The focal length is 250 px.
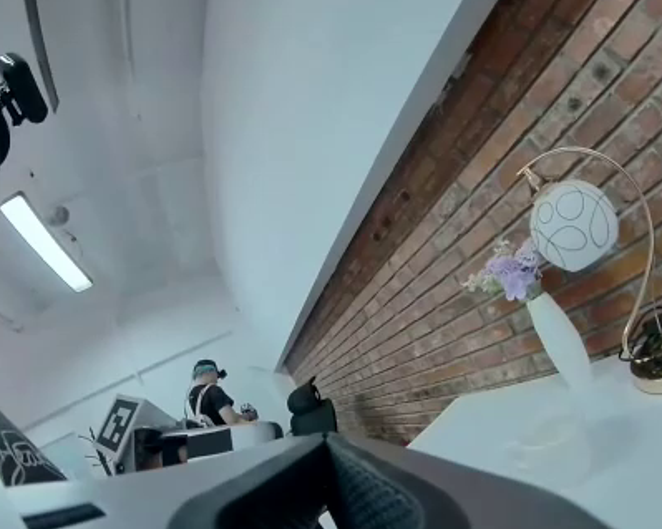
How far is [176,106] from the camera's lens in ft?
5.379

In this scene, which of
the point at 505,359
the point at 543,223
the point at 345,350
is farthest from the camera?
the point at 345,350

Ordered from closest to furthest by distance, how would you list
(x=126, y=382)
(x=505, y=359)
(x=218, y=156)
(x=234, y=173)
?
(x=505, y=359), (x=234, y=173), (x=218, y=156), (x=126, y=382)

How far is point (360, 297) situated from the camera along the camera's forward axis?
1104 millimetres

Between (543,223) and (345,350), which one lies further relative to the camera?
(345,350)

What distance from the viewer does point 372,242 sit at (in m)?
0.938

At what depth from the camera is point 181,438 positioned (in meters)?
0.161

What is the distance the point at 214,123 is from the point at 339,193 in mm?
1371

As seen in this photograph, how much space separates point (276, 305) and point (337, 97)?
133.6 cm

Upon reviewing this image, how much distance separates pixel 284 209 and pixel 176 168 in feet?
5.311

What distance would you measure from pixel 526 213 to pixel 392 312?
594 millimetres

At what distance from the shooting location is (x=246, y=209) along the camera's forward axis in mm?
1543

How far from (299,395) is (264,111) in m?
1.453

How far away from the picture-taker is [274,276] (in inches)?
58.88

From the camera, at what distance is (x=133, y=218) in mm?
2117

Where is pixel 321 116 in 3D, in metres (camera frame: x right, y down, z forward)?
(-0.028, -0.448, 0.730)

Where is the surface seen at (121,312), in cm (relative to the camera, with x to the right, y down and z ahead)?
(-274.2, 52.3, 267.2)

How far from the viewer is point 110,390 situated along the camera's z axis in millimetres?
2113

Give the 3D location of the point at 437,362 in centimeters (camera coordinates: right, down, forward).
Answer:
(38.4, 33.9, 81.2)

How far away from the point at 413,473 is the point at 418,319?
840 mm

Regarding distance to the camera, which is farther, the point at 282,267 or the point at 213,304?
the point at 213,304

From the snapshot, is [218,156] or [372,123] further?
[218,156]

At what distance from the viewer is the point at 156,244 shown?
2545 millimetres
